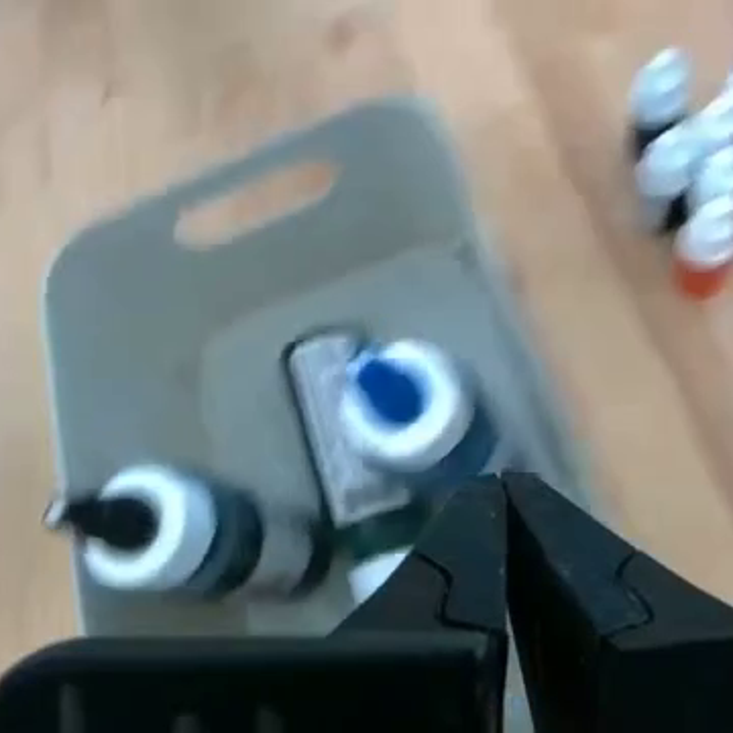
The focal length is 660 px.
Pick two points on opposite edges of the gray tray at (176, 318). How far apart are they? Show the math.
True size ≈ 16.4 cm
Edge pixels: (47, 313), (509, 299)
Size in the image = √((509 - 47)² + (313 - 299)²) = 462 px
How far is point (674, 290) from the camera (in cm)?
24.8
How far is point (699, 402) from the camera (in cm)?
23.3
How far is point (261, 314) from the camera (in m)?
0.281
